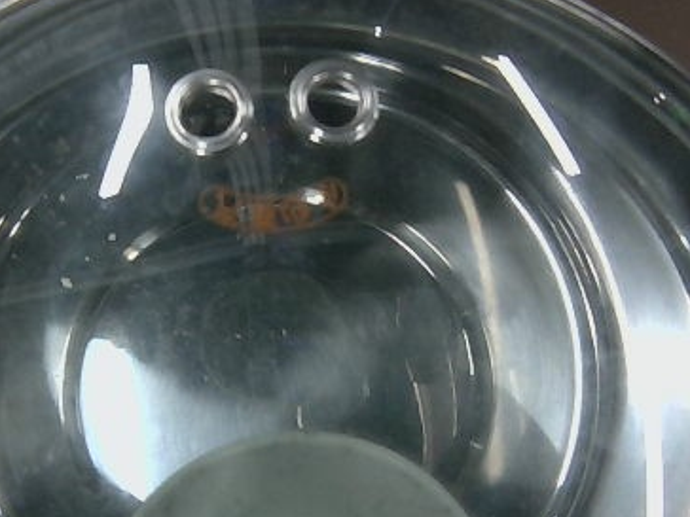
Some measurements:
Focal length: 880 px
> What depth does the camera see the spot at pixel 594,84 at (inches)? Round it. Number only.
7
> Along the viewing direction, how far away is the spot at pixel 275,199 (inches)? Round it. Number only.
10
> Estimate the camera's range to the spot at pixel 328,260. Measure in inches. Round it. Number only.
10
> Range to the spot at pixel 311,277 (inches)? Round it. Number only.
10
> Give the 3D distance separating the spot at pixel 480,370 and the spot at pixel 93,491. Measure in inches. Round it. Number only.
5
